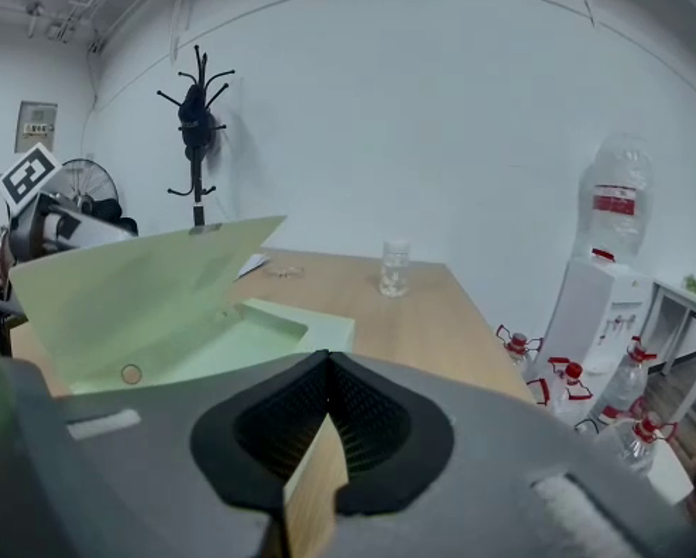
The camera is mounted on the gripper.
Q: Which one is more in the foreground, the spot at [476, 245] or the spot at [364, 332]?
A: spot at [364, 332]
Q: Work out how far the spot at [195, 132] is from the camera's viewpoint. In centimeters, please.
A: 64.7
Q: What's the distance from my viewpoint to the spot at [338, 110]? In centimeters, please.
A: 72.1
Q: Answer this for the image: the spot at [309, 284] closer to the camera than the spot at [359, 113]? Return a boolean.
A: true
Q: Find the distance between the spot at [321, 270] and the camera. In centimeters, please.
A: 72.9
